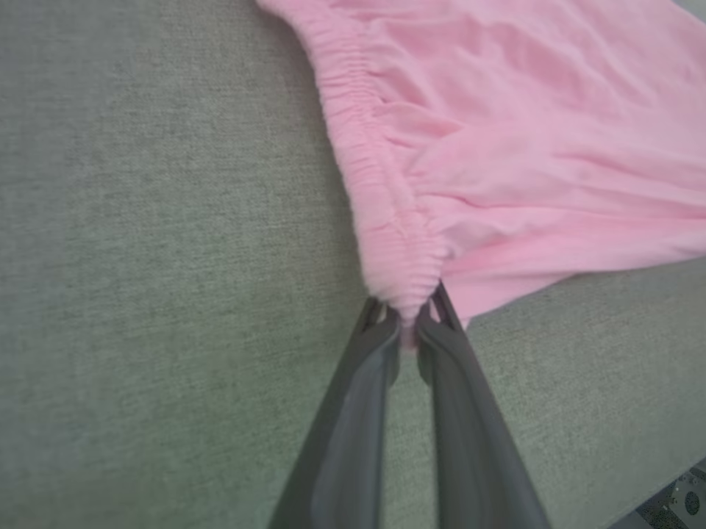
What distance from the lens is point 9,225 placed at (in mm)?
110

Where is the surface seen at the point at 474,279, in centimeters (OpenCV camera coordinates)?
(4.6, 0.5, 13.2)

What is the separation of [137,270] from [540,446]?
0.16m

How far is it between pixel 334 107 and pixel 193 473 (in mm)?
128

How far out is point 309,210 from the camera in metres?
0.13

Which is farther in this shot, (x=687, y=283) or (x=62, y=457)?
(x=687, y=283)

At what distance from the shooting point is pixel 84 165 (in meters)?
0.12

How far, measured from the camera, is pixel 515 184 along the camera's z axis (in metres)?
0.14

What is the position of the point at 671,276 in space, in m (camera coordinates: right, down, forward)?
(0.167, 0.007, 0.167)

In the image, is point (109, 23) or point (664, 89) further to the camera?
point (664, 89)

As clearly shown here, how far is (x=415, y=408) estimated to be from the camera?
0.415 feet

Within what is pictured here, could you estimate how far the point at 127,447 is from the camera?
0.11 meters

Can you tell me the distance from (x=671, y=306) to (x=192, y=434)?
0.22 metres

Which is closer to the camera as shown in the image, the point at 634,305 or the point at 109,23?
the point at 109,23

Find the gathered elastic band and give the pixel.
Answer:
(377, 198)

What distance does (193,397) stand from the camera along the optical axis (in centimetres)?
11.2

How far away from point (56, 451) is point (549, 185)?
18.8 centimetres

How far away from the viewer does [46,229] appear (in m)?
0.11
